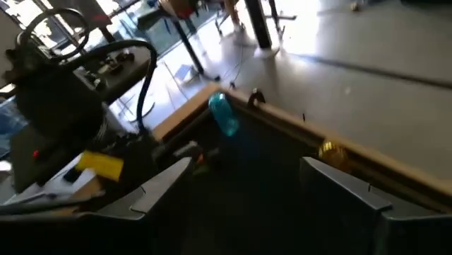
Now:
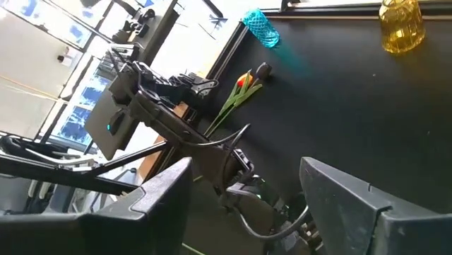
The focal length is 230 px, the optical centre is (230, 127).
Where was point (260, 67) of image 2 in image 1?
[212, 152]
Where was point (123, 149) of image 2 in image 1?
[41, 185]
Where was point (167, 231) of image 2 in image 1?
on the gripper
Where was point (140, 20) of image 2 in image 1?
[117, 58]
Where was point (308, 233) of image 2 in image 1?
out of view
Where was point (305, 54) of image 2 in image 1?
[255, 154]
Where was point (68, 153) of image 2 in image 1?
out of view
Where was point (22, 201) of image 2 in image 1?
out of view
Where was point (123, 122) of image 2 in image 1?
[55, 152]
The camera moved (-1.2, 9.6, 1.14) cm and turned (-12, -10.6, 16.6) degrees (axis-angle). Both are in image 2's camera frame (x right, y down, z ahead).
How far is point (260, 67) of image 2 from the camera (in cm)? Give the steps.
Match in image 1: (212, 152)
Lens distortion: small
Without the rotation = (212, 152) rotated by (12, 10.6, -16.6) degrees = (255, 102)
Shift in y = 102 - 67 = 35 px
Pixels from centre = 102 - 127 = -25 px
Depth = (focal length * move down - pixels from centre * move ahead) / shift = (230 * 9.6 - (-25) * 1.14) / 35 = (2208 - (-28.5)) / 35 = 2236.5 / 35 = 63.9 cm
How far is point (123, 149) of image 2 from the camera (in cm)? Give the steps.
Match in image 1: (41, 185)
Lens distortion: small
Without the rotation = (41, 185) rotated by (12, 10.6, -16.6) degrees = (123, 170)
Shift in y = 170 - 149 = 21 px
Pixels from centre = 170 - 127 = 43 px
Depth = (focal length * move down - pixels from centre * move ahead) / shift = (230 * 9.6 - 43 * 1.14) / 21 = (2208 - 49.02) / 21 = 2158.98 / 21 = 102.8 cm
